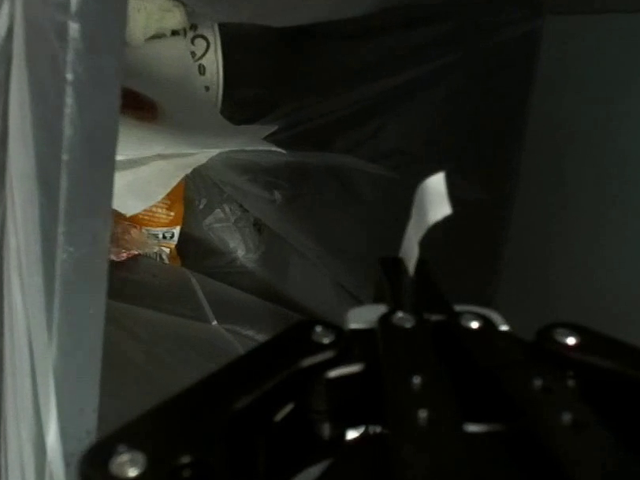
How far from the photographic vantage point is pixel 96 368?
15.8 cm

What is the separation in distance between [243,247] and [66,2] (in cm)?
36.0

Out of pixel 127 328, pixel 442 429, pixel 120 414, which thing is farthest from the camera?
pixel 127 328

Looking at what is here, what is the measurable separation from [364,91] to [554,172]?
0.611ft

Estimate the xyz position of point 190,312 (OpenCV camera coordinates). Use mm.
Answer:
(-97, 54, 426)

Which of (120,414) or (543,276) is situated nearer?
(120,414)

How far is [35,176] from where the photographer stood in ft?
0.470

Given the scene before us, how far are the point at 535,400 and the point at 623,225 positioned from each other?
44.0 centimetres

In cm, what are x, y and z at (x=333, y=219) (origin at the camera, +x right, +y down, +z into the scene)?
(1.1, -1.6, 46.1)

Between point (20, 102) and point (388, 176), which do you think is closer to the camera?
point (20, 102)

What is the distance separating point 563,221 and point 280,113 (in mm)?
257

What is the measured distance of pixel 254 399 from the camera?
0.100 m

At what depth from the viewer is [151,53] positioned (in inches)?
15.31

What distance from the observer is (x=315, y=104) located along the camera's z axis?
441 mm

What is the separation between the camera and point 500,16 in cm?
44.2

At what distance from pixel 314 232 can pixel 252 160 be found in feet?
0.251

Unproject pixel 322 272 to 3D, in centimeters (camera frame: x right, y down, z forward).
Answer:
(0.2, 2.7, 47.8)

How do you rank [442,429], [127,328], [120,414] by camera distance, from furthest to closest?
[127,328] → [120,414] → [442,429]

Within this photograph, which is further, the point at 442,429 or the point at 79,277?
the point at 79,277

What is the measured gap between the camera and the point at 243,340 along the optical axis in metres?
0.421

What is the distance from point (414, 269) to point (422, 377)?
0.200ft

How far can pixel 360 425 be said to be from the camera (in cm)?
12.7

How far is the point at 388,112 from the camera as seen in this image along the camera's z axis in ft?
1.438
